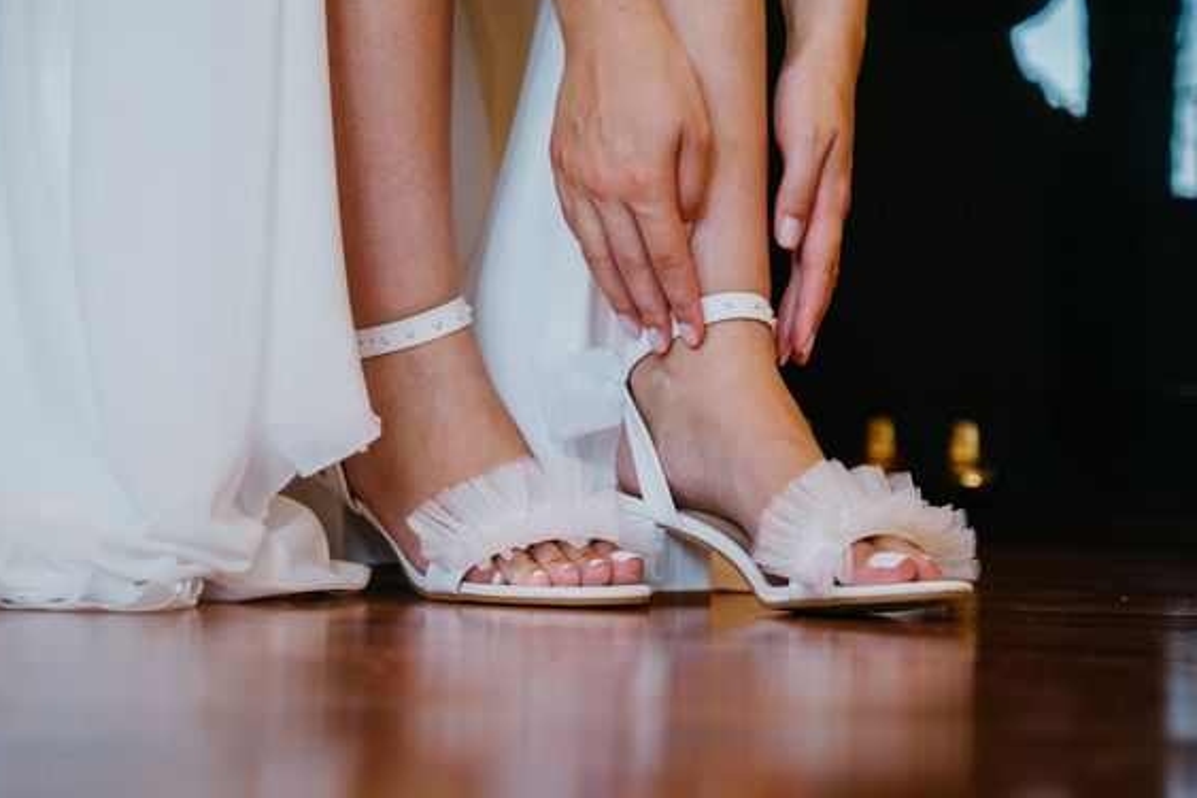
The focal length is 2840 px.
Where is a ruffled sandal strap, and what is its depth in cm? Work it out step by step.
Location: (853, 518)
Endpoints: (760, 526), (972, 530)
Apparent size = √((972 − 760)² + (530 − 526)²) = 212 px
True size ≈ 10.4 cm
Distance = focal length × true size ÷ apparent size = 2840 × 10.4 ÷ 212 = 139.3 cm
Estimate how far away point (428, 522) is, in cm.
143.7
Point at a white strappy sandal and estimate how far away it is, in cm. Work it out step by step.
Location: (785, 522)
Endpoints: (547, 390), (959, 603)
Apparent size = √((959 − 547)² + (603 − 390)²) = 464 px
True size ≈ 22.9 cm
Distance = focal length × true size ÷ apparent size = 2840 × 22.9 ÷ 464 = 140.2 cm
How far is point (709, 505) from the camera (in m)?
1.492
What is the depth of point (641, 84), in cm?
144.2
